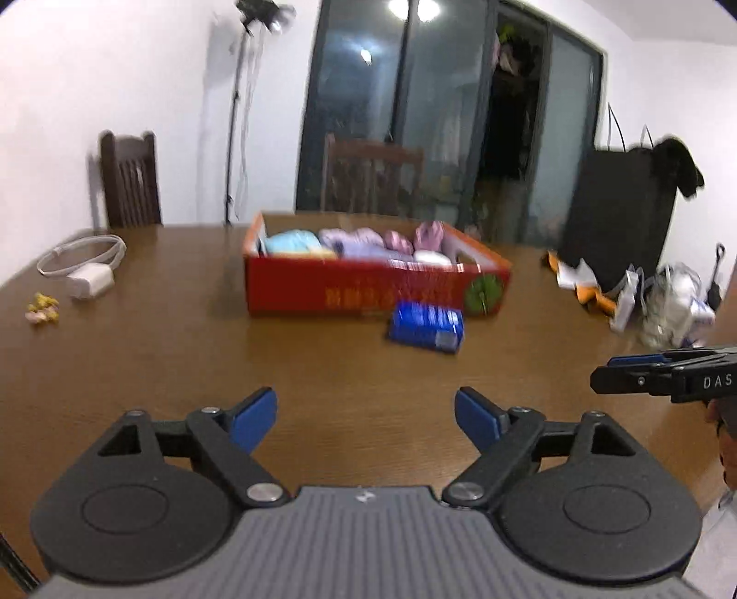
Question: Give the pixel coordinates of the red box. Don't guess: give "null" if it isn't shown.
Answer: (369,290)

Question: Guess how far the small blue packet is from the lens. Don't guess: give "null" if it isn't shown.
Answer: 0.340m

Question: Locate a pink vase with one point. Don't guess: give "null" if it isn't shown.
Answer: null

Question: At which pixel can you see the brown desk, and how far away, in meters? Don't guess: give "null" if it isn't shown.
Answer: (138,350), 0.274m

